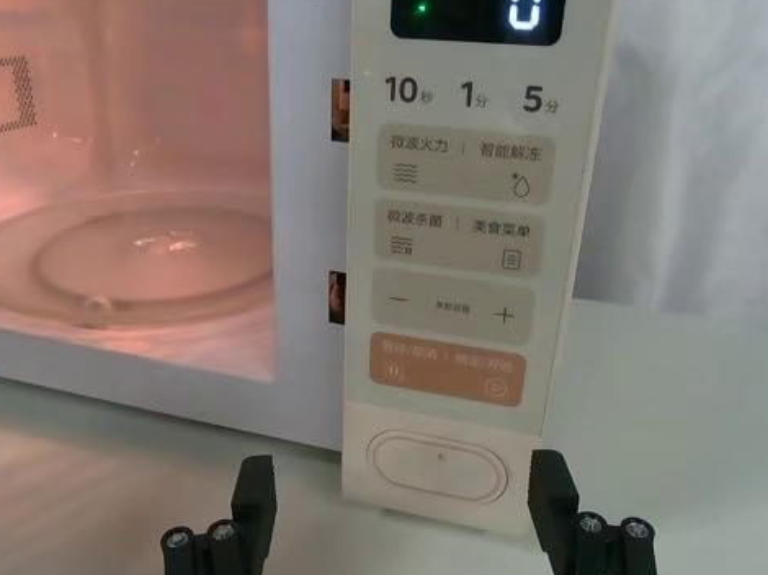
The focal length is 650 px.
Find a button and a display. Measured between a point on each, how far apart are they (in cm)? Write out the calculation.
Button: at (450, 468), depth ~ 26.1 cm
Display: at (458, 0), depth ~ 19.7 cm
Gap in the image plane ~ 16.4 cm
Depth gap = 26.1 - 19.7 = 6.4 cm
Total distance = sqrt(gap in the image plane**2 + depth gap**2) = sqrt(16.4**2 + 6.4**2) = 17.6 cm
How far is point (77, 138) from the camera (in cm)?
55.5
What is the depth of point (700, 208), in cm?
54.1
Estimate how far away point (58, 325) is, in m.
0.35
